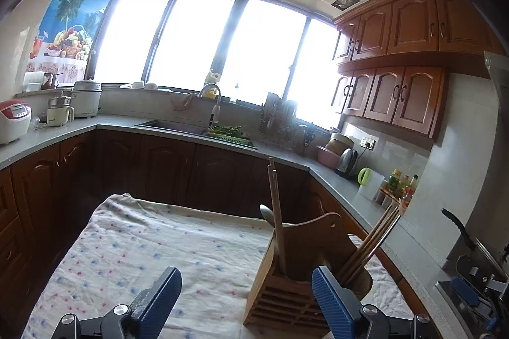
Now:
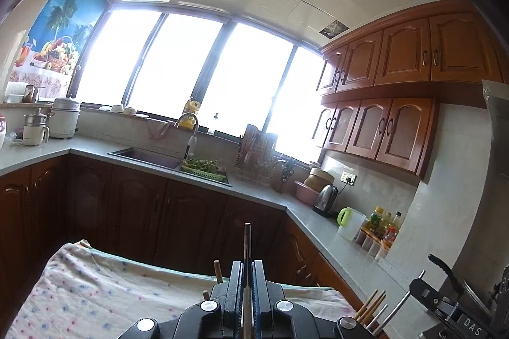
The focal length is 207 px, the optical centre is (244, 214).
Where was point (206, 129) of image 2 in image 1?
[228, 98]
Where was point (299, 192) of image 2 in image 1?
[320, 155]
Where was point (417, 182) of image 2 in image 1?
[431, 145]
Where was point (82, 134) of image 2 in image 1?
[104, 113]
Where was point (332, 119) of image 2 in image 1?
[349, 87]
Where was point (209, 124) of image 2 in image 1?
[231, 94]
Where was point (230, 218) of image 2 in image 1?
[257, 179]
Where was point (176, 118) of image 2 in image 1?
[198, 89]
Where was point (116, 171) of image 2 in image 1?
[145, 140]
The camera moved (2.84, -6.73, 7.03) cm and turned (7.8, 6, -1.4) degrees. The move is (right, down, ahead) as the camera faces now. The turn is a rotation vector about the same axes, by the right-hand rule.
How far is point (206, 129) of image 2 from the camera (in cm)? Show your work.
Match in image 1: (228, 98)
Lens distortion: too large to triangulate
Depth by eye ≈ 156.2 cm
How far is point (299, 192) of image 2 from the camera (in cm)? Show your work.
Match in image 1: (320, 155)
Lens distortion: too large to triangulate
Depth by eye ≈ 161.6 cm
